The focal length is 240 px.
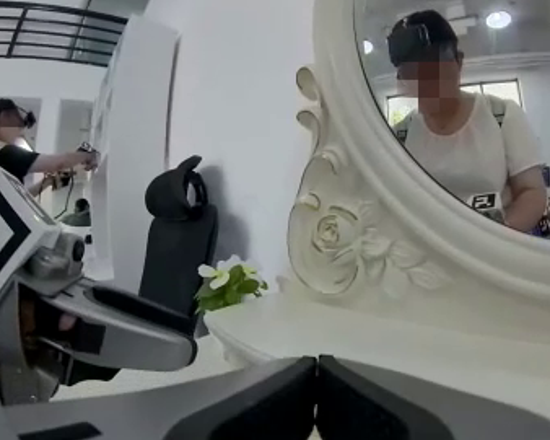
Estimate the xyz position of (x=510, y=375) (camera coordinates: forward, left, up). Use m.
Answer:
(0.111, -0.171, -0.118)

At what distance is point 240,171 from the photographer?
0.616 metres

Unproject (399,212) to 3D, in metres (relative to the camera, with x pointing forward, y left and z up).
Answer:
(0.223, -0.123, 0.009)

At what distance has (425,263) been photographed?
21.5cm

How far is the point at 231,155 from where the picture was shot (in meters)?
0.648

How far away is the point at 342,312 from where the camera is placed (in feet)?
0.920

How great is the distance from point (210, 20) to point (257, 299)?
1003 millimetres

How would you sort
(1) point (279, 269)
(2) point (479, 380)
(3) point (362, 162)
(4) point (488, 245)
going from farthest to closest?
(1) point (279, 269), (3) point (362, 162), (4) point (488, 245), (2) point (479, 380)

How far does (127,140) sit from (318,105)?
94.6 cm

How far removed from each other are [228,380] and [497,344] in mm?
235

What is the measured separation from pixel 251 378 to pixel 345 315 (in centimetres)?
21.8

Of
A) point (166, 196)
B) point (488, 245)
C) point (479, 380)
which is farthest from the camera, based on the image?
point (166, 196)

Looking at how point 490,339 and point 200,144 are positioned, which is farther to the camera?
point 200,144

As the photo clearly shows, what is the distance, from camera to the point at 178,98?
0.991m

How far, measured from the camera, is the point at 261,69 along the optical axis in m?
0.547

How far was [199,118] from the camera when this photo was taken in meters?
0.813

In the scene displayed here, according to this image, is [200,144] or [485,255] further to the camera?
[200,144]

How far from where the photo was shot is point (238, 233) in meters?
0.624

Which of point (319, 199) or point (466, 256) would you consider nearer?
point (466, 256)

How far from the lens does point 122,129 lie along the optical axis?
0.942 meters

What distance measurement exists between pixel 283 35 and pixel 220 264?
19.79 inches

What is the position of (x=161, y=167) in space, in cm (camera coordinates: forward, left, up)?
(105.7, 49.6, 23.0)

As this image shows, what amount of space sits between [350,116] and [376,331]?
238 millimetres
